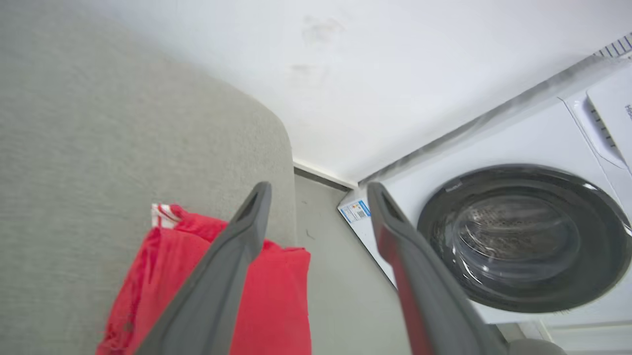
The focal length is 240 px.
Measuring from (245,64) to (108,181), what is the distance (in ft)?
1.306

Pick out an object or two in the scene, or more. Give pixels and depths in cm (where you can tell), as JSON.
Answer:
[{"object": "white washing machine", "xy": [518, 236], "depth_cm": 65.1}, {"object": "garment", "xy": [276, 301]}]

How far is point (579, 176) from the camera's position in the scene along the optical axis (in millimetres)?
506

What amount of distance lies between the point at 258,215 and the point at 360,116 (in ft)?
2.051

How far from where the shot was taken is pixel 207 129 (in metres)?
0.320

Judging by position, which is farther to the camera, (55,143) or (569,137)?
(569,137)

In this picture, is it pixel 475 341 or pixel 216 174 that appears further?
pixel 216 174

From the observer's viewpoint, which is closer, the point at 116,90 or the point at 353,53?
the point at 116,90

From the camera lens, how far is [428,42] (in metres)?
0.508

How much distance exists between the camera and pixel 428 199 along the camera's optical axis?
0.693 metres

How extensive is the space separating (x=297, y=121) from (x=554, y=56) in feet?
2.091

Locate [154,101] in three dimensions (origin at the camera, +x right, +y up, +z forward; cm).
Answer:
(-19.5, 9.2, 29.0)

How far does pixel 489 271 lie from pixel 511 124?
1.506 feet

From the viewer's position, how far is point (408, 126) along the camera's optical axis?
0.710 meters

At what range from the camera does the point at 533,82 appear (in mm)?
592

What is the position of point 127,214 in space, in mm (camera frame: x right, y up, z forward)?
(-170, -35, 215)

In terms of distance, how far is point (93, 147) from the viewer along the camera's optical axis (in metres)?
0.221

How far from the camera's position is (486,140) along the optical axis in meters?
0.580
